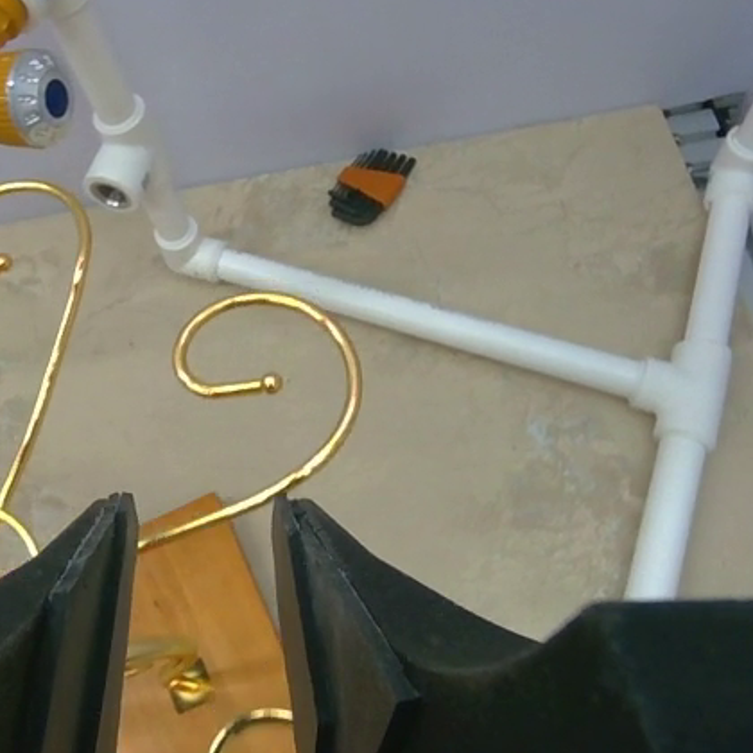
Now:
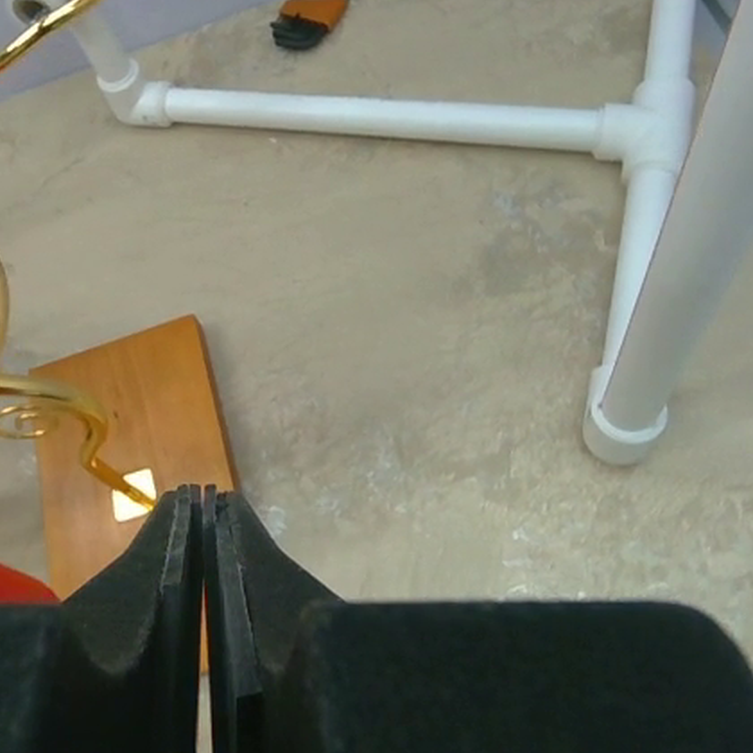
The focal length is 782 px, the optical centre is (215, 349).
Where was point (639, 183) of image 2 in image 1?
[671, 448]
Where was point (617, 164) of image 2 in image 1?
[651, 416]
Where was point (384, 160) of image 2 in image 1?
[426, 362]
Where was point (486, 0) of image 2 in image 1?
[541, 207]
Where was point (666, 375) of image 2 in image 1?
hidden
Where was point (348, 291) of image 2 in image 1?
[379, 496]
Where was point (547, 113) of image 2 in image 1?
[591, 356]
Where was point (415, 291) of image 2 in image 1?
[443, 509]
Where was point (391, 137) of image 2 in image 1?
[437, 342]
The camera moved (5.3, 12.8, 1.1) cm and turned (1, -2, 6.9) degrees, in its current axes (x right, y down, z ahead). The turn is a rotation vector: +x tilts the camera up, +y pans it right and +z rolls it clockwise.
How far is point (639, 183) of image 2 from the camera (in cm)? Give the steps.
Match in image 1: (671, 448)
Lens distortion: small
Corrected for the turn = (671, 448) rotated by (-1, 2, -6.9) degrees = (719, 406)
Parallax in y = 406 - 183 = 223 px
Pixels from centre = 406 - 349 = 57 px
Depth = (focal length × move down - pixels from centre × move ahead) / parallax = (782 × 12.8 - 57 × 1.1) / 223 = (10009.6 - 62.7) / 223 = 9946.9 / 223 = 44.6 cm
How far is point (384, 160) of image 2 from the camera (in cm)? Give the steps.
Match in image 1: (426, 362)
Lens distortion: small
Corrected for the turn = (426, 362) rotated by (-1, 2, -6.9) degrees = (456, 348)
Parallax in y = 348 - 160 = 188 px
Pixels from centre = 348 - 349 = -1 px
Depth = (focal length × move down - pixels from centre × move ahead) / parallax = (782 × 12.8 - (-1) × 1.1) / 188 = (10009.6 - (-1.1)) / 188 = 10010.7 / 188 = 53.2 cm
